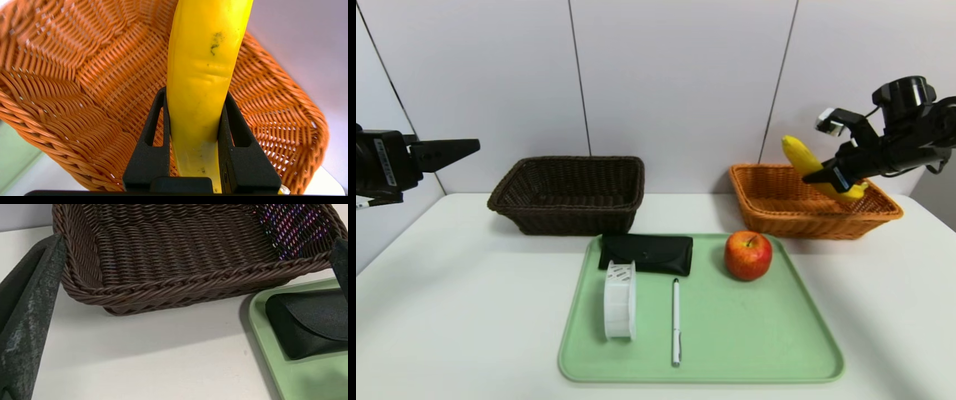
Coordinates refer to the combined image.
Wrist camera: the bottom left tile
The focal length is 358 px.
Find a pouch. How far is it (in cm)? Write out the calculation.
Pixel: (313, 322)
Endpoints: (308, 291), (319, 354)
Size in pixels = √((319 - 308)² + (354 - 291)²) = 64 px
True size ≈ 6.7 cm
Depth = focal length · true size / size in pixels = 358 · 6.7 / 64 = 37.5 cm
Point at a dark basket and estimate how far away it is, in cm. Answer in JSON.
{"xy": [170, 289], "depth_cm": 32.4}
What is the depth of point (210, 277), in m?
0.33
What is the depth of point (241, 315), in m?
0.42
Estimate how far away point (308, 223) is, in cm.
41.8
